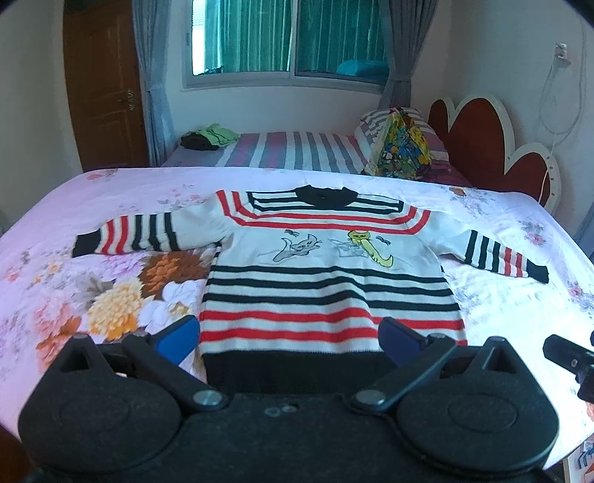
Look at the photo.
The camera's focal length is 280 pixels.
Comparing point 65,228 with point 276,75, the object at greater depth is point 276,75.
Comparing point 261,352 and point 345,278, the smaller distance from the camera belongs to point 261,352.
Measured from the camera, point 338,50 is 6 feet away.
The distance from the camera to point 444,182 comes out to 4 feet.
From where the picture was taken, point 456,136 is about 5 feet away.
